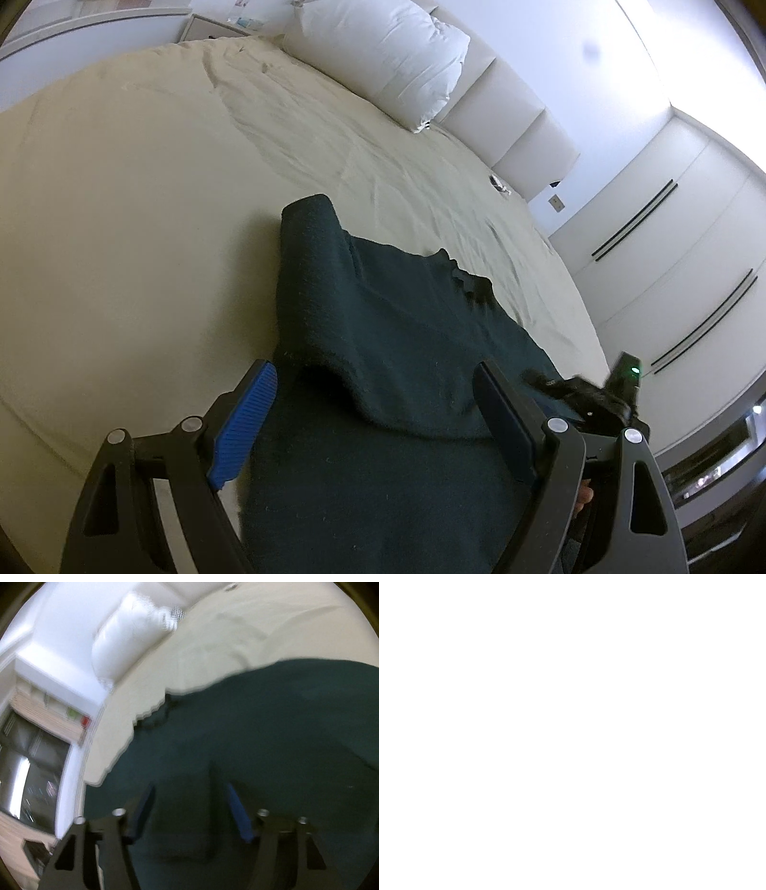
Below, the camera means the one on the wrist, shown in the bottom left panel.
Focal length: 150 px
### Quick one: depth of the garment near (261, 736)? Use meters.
0.10 m

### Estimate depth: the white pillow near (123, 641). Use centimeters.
69 cm

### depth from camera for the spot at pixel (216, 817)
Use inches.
4 in

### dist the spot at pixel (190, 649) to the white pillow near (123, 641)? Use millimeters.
694 mm

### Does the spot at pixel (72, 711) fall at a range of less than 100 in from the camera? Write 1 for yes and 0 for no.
1

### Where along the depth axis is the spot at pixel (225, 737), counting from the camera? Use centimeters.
13 cm

